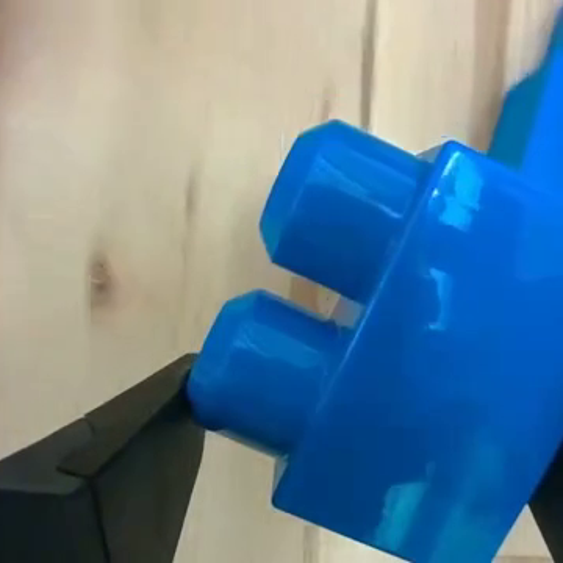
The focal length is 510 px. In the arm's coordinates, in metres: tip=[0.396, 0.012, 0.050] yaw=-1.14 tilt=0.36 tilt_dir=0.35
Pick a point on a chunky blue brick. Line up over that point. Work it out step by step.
Chunky blue brick: at (460, 344)
Spot straight below the gripper: (354, 374)
Gap right in the image ≈ 0.012 m
Gap up in the image ≈ 0.010 m
Image right, in the arm's axes = (cos(yaw), sin(yaw)) = (cos(-1.14), sin(-1.14)) = (0.418, -0.909)
Image up, in the arm's axes = (-sin(yaw), cos(yaw)) = (0.909, 0.418)
Move = gap right × image right + gap up × image up = 0.012 × (0.418, -0.909) + 0.010 × (0.909, 0.418) = (0.014, -0.007) m
Goal = tip + move = (0.396, 0.012) + (0.014, -0.007) = (0.410, 0.005) m
Distance to move = √(0.014² + (-0.007)²) = 0.016 m
Already lined up (within 0.02 m)? 0.016 < 0.02, so yes
